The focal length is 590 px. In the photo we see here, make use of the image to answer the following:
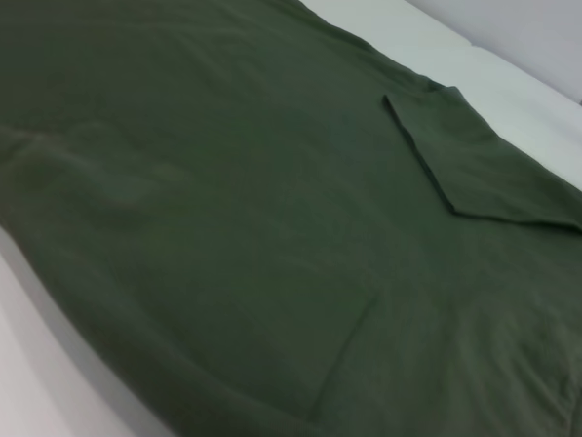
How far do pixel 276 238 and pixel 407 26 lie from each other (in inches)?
25.48

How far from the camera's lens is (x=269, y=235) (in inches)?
12.82

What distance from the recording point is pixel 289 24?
2.154 ft

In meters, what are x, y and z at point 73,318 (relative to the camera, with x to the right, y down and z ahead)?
(-0.087, 0.040, 0.237)

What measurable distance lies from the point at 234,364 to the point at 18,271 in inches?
3.84

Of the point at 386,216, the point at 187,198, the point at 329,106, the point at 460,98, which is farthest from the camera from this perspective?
the point at 460,98

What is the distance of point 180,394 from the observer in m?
0.225

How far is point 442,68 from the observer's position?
2.501 feet

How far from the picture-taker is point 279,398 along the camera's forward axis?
239mm

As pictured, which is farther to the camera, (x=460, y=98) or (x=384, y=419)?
(x=460, y=98)

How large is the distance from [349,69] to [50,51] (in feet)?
0.972

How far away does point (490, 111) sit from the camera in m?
0.690

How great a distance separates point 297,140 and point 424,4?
694 millimetres

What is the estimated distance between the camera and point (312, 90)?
1.708 ft

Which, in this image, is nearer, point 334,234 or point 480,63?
point 334,234

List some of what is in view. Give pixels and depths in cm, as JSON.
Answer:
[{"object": "folded sleeve", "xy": [488, 169], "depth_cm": 51.9}, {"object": "shirt", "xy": [226, 209], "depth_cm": 33.0}]

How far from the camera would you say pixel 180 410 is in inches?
8.69

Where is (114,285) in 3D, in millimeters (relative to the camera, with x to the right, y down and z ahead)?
(-76, 29, 255)
